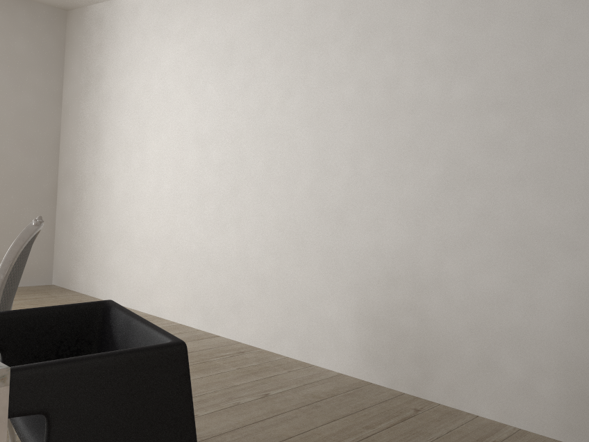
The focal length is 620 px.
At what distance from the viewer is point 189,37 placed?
4.25 metres

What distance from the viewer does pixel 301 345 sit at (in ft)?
11.7

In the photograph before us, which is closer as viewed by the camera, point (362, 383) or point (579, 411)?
point (579, 411)

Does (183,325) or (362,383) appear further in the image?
(183,325)

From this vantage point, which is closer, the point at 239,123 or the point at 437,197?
the point at 437,197

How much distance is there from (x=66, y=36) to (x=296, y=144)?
2.82 metres

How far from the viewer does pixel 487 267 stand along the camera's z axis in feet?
9.47

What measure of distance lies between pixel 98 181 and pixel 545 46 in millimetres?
3502

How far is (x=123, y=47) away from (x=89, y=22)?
0.56 metres

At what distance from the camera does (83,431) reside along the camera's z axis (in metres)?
1.36

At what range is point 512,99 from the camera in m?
2.83

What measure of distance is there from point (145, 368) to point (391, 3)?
2.49 m

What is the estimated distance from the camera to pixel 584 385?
261cm

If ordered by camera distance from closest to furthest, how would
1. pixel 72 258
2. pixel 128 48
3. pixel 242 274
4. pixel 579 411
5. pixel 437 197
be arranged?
pixel 579 411, pixel 437 197, pixel 242 274, pixel 128 48, pixel 72 258

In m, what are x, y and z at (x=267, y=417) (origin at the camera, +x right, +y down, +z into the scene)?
(-0.12, 0.85, 2.64)

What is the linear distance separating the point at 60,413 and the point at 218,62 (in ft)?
10.2

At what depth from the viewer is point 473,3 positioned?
2956 millimetres

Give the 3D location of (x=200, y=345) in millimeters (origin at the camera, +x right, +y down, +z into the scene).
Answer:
(-575, 761, 3732)

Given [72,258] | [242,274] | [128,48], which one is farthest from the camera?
[72,258]

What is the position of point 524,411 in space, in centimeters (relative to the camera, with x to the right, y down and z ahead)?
(103, 85, 277)

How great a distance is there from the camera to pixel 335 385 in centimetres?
317

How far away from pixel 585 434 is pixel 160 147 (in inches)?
126

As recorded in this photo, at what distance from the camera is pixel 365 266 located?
130 inches
